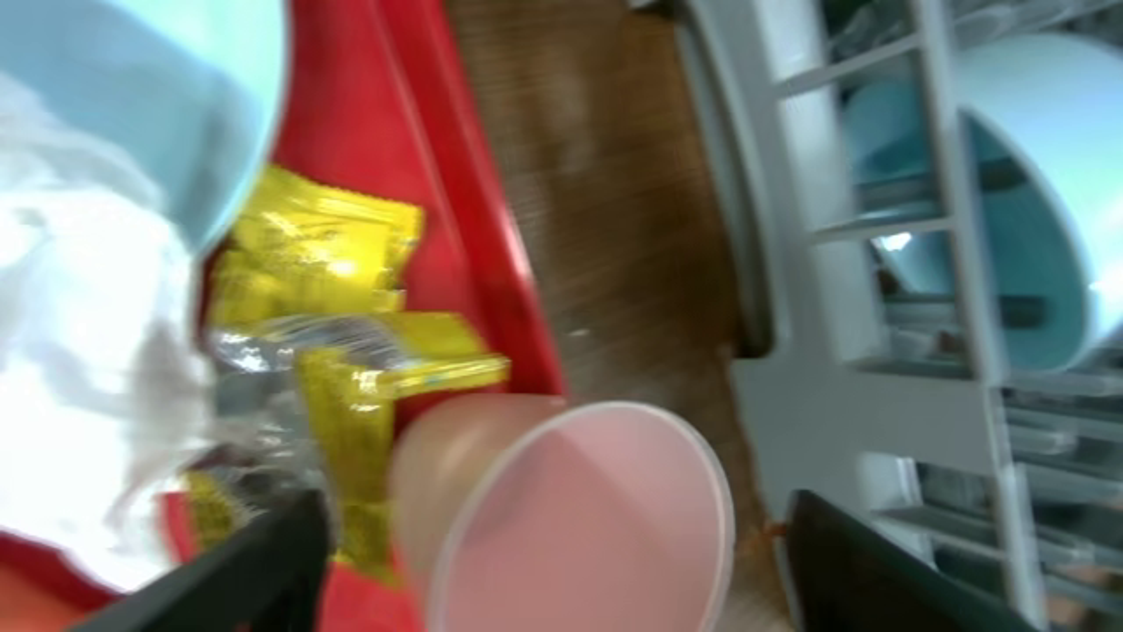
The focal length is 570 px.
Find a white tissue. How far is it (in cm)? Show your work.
Position in the image: (102, 366)
Opposite edges: (106, 144), (106, 585)
Size in the image = 585 − 144 = 441 px
Actual size ≈ 9.3 cm
Depth = focal length × actual size / size in the image = 570 × 9.3 / 441 = 12.0 cm
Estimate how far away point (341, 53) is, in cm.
17.2
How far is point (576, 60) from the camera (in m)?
0.215
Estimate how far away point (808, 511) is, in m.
0.088
